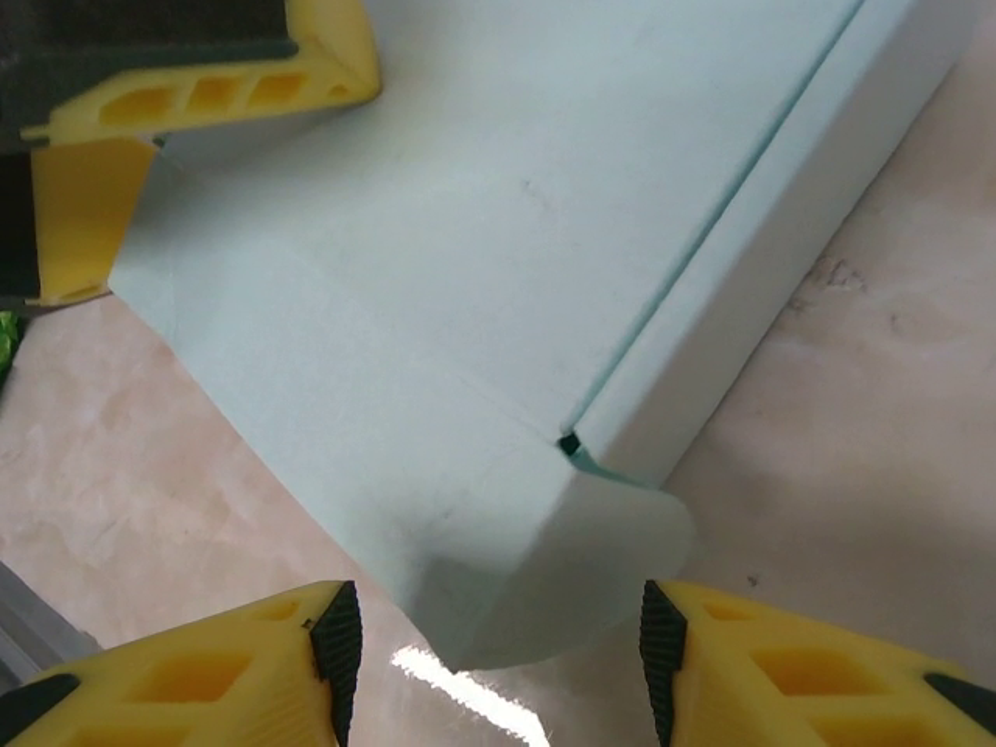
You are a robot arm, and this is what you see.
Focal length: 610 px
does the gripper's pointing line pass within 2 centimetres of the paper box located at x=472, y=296 no
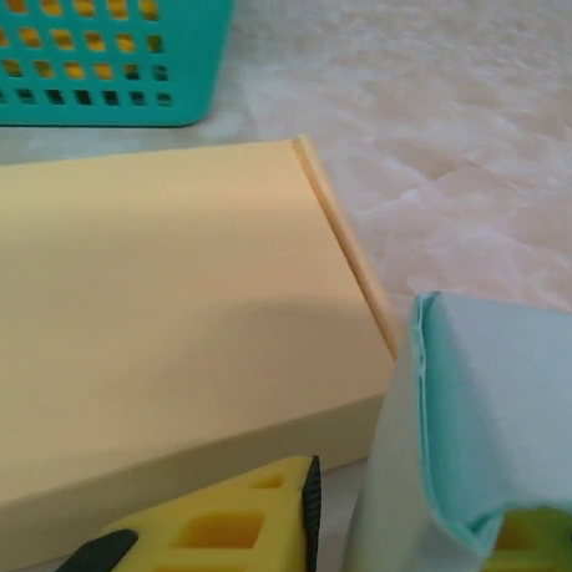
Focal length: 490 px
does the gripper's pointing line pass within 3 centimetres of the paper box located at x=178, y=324 no
